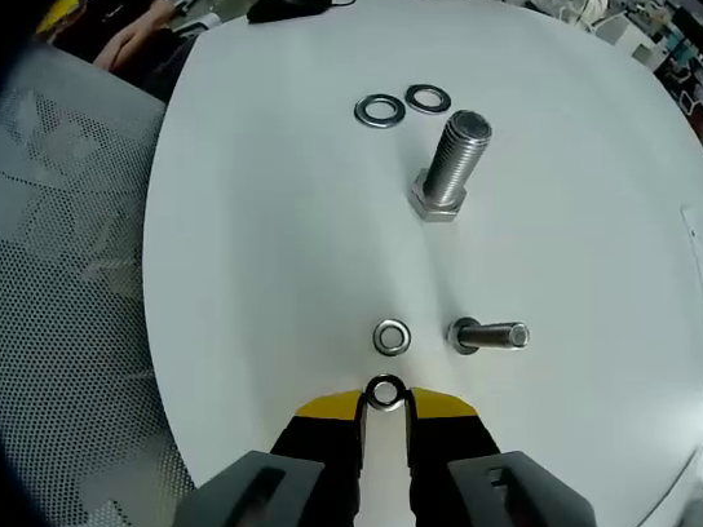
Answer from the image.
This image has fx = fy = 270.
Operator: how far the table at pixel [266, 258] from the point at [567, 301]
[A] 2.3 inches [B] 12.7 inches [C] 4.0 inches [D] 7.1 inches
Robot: [D] 7.1 inches
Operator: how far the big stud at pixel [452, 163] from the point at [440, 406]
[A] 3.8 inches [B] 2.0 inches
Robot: [A] 3.8 inches
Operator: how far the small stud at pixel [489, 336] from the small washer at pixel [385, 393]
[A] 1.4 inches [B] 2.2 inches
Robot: [B] 2.2 inches
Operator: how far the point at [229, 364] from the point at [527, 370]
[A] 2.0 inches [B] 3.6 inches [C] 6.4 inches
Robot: [C] 6.4 inches
